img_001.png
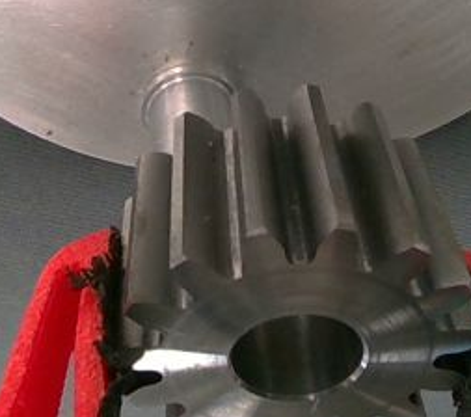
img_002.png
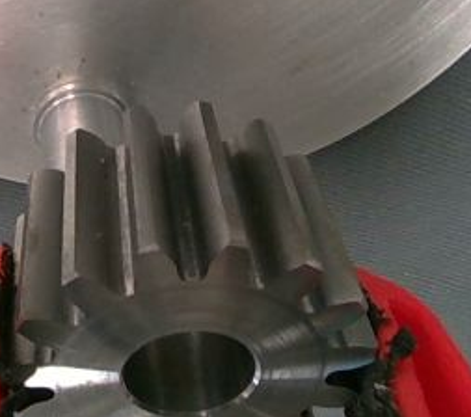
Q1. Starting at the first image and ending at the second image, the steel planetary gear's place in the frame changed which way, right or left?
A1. left

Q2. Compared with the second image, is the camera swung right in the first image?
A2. no

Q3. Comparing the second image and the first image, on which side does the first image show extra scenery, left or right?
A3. left

